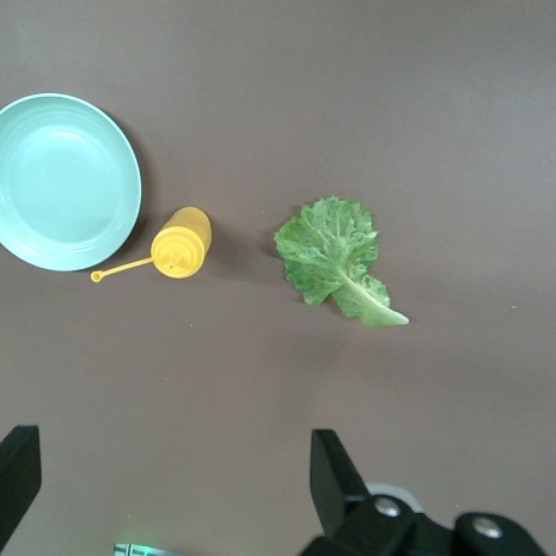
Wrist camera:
Would a gripper moving from the yellow squeeze bottle seen at (181,244) to the green lettuce leaf seen at (328,250) need to go leftward in the frame?
No.
From the camera's view, which side of the yellow squeeze bottle seen at (181,244) faces away from the green lettuce leaf seen at (328,250), left or right, so a sideways reach there won't hit the green lettuce leaf seen at (328,250)?
Left.
